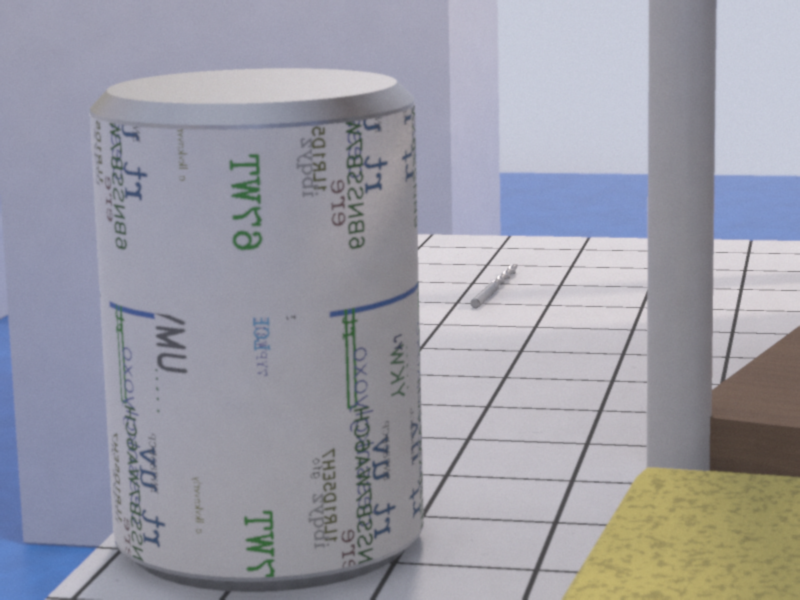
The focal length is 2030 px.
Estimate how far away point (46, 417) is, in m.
2.42
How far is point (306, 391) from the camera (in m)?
0.44
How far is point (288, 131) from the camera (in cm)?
43.0
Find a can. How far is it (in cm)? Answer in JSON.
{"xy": [260, 324], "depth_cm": 43.8}
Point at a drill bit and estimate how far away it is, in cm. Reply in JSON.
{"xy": [492, 287], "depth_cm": 74.2}
